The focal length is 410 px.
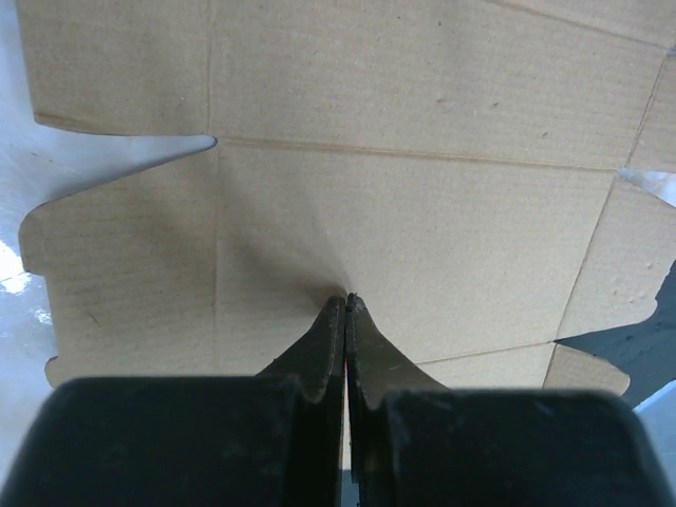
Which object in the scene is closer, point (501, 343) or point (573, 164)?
point (573, 164)

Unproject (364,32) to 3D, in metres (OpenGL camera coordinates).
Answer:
(0.006, 0.063, -0.116)

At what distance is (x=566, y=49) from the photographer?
0.470 feet

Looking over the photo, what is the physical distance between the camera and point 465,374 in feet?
0.646

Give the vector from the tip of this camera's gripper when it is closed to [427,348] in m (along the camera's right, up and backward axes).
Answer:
(0.035, -0.022, -0.030)

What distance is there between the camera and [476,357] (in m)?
0.195

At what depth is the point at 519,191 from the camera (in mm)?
162

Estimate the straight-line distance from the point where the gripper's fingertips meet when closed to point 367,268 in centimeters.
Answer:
1.6

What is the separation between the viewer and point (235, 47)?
10.5 centimetres

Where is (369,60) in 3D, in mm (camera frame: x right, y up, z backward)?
(7, 56, -119)

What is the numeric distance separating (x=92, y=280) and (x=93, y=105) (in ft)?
0.155

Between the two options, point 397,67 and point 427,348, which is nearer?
point 397,67

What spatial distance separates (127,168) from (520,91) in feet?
0.422

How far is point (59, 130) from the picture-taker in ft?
0.326

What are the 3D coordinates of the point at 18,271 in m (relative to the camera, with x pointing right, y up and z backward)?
(-0.087, -0.005, -0.109)

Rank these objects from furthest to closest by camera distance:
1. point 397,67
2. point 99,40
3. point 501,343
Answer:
point 501,343 → point 397,67 → point 99,40

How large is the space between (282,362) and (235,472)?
59 millimetres

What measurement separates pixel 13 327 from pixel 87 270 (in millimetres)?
27

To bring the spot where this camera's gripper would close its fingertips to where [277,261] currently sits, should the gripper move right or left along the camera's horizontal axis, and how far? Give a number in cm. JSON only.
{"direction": "left", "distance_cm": 2.2}

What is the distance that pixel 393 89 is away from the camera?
12.6 cm

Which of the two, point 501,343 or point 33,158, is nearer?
point 33,158

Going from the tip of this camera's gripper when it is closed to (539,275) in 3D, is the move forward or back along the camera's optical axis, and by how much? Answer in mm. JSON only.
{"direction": "forward", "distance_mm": 38}

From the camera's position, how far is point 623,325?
9.32 inches

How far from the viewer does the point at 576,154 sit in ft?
0.544

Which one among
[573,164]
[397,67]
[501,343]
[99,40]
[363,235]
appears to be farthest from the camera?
[501,343]

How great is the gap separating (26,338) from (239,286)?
0.199 ft

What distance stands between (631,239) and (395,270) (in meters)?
0.130
